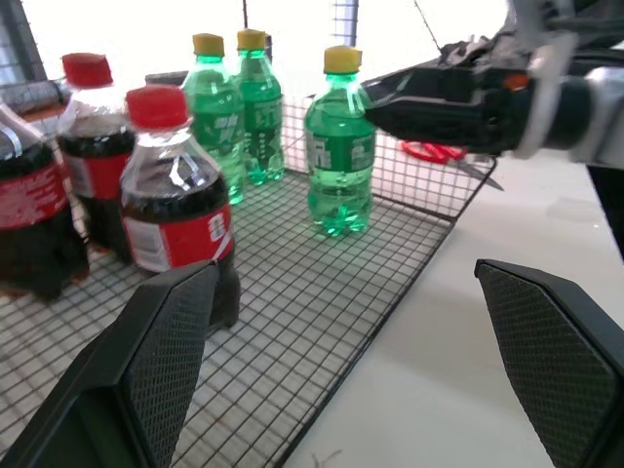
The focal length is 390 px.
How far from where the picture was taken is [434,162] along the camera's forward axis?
1.710ft

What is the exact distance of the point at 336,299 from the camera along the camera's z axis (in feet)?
1.001

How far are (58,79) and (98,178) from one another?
427 millimetres

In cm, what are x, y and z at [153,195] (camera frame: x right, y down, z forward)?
(-8.3, -2.1, 20.2)

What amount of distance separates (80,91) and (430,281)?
0.299m

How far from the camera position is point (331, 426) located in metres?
0.219

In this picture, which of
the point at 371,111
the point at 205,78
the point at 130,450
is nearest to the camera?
the point at 130,450

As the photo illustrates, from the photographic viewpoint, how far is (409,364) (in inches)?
10.03

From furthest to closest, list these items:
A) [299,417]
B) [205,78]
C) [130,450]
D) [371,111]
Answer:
1. [205,78]
2. [371,111]
3. [299,417]
4. [130,450]

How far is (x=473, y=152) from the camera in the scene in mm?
253

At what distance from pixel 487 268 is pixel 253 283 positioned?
0.790 ft

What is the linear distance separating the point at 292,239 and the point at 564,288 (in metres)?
0.304

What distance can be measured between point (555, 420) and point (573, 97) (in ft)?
0.740

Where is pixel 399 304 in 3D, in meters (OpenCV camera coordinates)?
(0.069, 0.054, 0.302)

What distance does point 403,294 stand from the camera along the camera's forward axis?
305 millimetres

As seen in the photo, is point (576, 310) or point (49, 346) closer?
point (576, 310)

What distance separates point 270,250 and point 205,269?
261 mm

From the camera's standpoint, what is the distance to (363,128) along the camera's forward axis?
12.10 inches

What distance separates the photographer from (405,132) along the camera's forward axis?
0.260 metres

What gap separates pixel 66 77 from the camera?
25.6 centimetres

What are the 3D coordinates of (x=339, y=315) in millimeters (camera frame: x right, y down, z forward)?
(22, 60, 292)

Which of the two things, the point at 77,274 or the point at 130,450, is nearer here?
the point at 130,450

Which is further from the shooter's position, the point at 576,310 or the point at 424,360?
the point at 424,360
